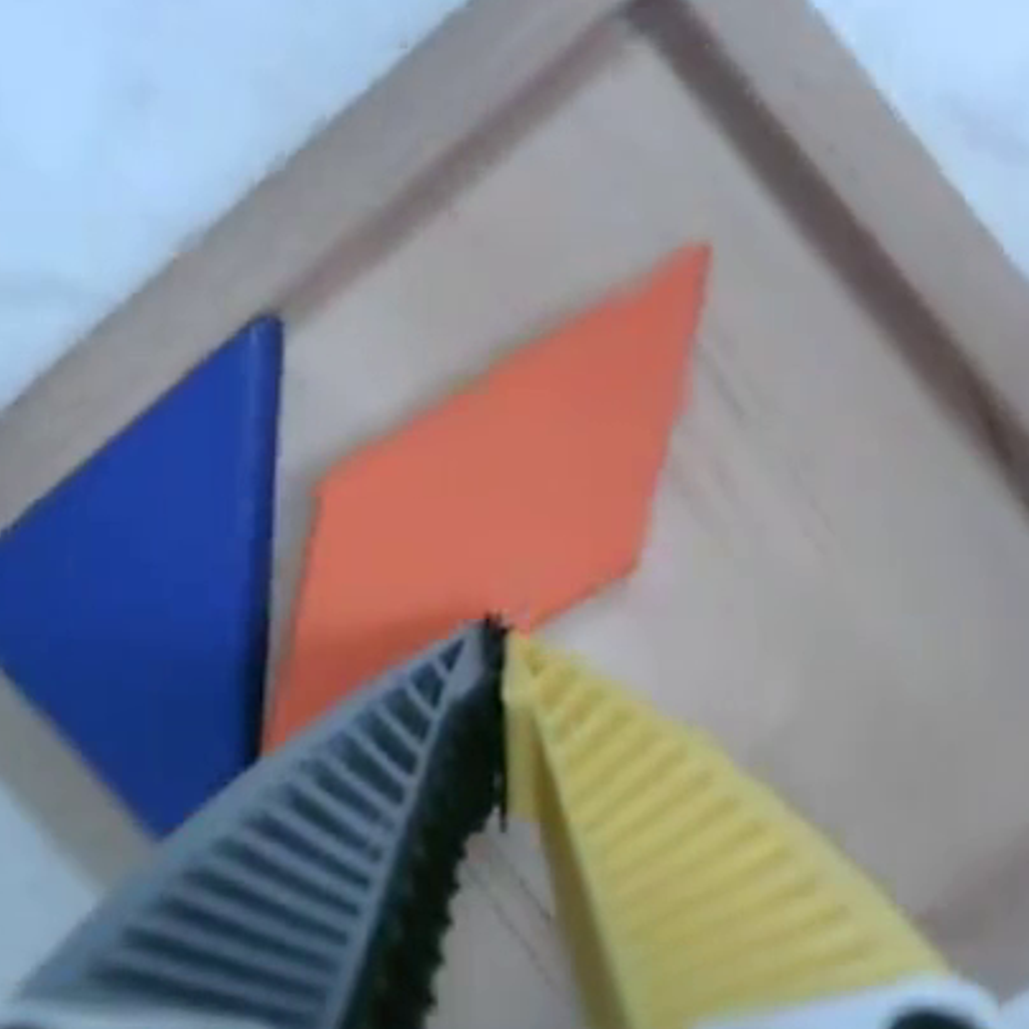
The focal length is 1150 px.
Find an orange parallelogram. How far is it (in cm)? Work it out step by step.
Location: (508, 469)
Endpoints: (432, 406), (558, 612)
Size in pixels = √((558 − 432)² + (612 − 406)²) = 241 px
True size ≈ 2.8 cm
Depth = focal length × true size ÷ size in pixels = 1150 × 2.8 ÷ 241 = 13.4 cm
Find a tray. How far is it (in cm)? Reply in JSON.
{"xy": [979, 332], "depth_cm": 12.4}
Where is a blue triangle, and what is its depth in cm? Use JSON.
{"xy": [141, 584], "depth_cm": 12.9}
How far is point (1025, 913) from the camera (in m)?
0.133
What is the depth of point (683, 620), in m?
0.134
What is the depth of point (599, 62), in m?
0.127
